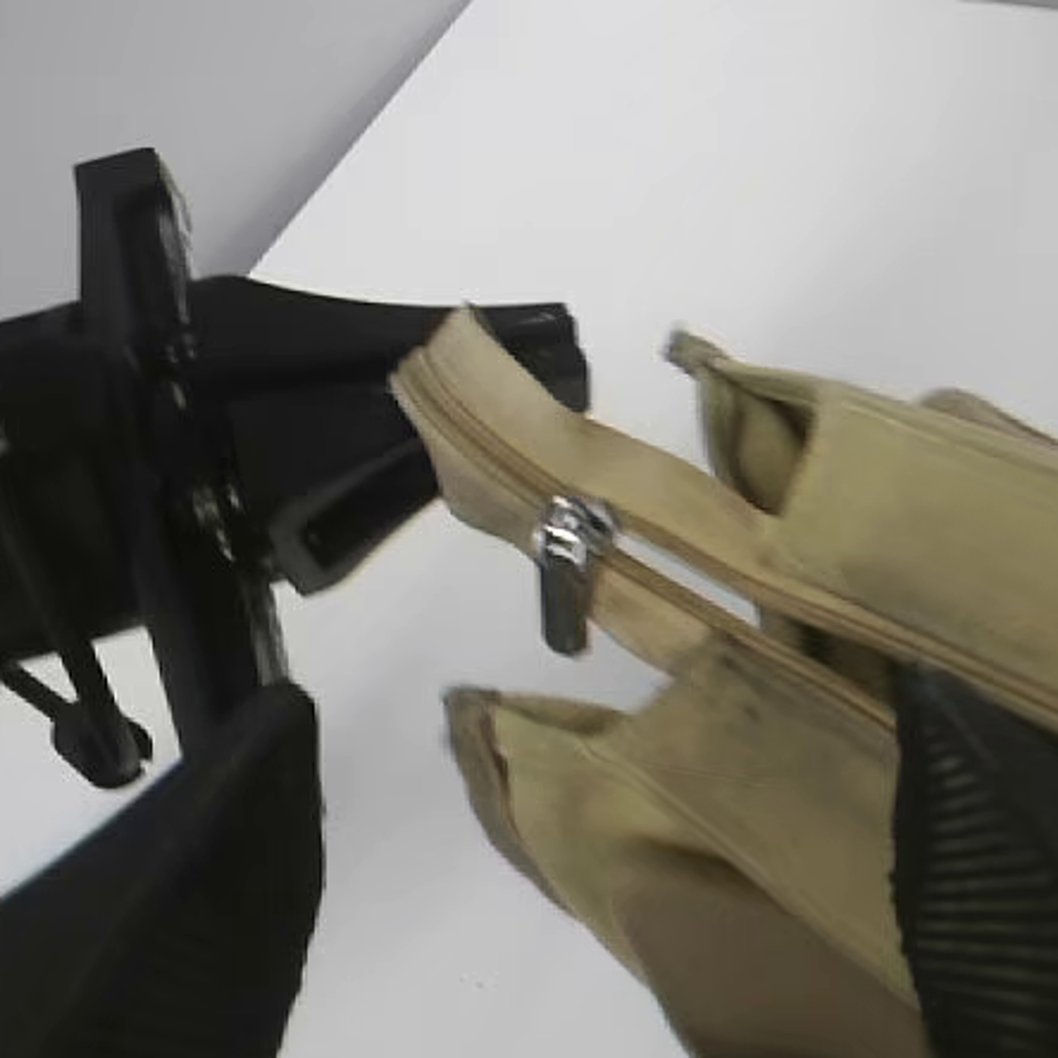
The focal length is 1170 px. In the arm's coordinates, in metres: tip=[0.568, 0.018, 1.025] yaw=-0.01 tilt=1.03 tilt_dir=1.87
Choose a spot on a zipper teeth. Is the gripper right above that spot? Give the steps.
Zipper teeth: pixel (820, 618)
Going straight down, the gripper lands at: (1020, 1047)
Offset right in the picture ~ 0.003 m
Offset up in the picture ~ 0.054 m
Picture right, in the arm's axes = (cos(yaw), sin(yaw)) = (cos(-0.01), sin(-0.01)) = (1.000, -0.010)
Picture up, in the arm's axes = (-sin(yaw), cos(yaw)) = (0.010, 1.000)
Move = offset right * picture right + offset up * picture up = 0.003 * (1.000, -0.010) + 0.054 * (0.010, 1.000) = (0.004, 0.054) m
Target = tip + move = (0.568, 0.018) + (0.004, 0.054) = (0.572, 0.072) m
Distance to move = sqrt(0.004**2 + 0.054**2) = 0.054 m
Lined up (within 0.02 m)? 0.054 >= 0.02, so no
